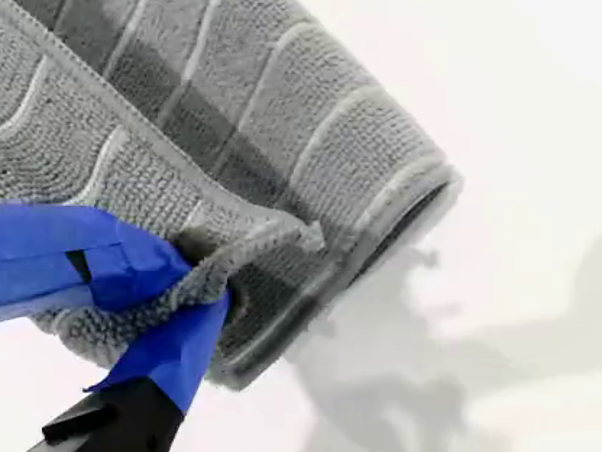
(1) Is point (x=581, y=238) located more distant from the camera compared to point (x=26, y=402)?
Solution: No
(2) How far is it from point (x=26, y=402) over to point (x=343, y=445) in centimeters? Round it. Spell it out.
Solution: Thirteen centimetres
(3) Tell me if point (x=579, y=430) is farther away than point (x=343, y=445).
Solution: No
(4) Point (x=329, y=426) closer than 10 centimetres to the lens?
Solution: No
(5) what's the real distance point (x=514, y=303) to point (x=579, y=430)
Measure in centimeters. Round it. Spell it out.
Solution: Four centimetres
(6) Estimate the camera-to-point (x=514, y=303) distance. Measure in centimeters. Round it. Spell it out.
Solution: Eighteen centimetres
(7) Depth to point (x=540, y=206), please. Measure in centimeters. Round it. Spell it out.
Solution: Eighteen centimetres
